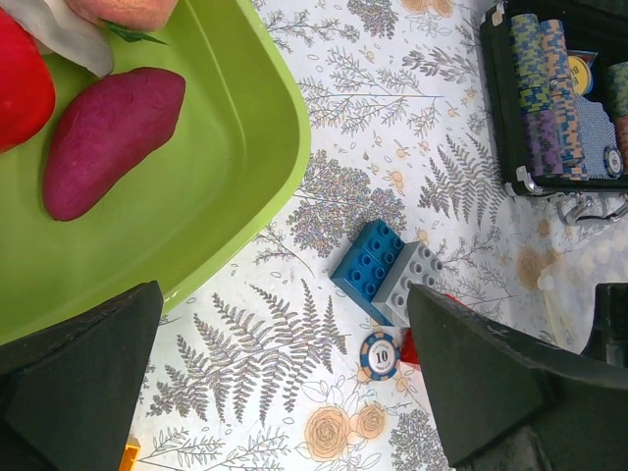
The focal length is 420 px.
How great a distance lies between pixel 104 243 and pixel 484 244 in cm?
35.4

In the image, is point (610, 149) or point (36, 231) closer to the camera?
point (36, 231)

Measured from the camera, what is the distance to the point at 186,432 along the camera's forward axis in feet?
0.90

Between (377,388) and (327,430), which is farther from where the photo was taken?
(377,388)

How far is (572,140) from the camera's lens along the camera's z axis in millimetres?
460

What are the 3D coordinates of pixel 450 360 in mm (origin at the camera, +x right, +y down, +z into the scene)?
(35, 33, 111)

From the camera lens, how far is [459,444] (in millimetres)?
106

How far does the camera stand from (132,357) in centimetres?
12.0

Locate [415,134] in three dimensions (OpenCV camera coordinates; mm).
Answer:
(97, -97, 414)

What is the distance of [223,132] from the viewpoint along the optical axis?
31.0 cm

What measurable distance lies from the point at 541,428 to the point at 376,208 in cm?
31.1

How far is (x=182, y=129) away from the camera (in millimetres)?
299

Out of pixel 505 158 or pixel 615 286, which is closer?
pixel 615 286

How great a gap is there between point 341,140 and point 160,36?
0.17 m

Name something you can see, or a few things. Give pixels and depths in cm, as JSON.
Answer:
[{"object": "lime-green tub", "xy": [263, 128], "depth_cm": 28.4}, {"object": "food", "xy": [111, 136], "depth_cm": 23.3}]

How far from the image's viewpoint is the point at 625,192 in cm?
51.7

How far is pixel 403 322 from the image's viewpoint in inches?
13.00
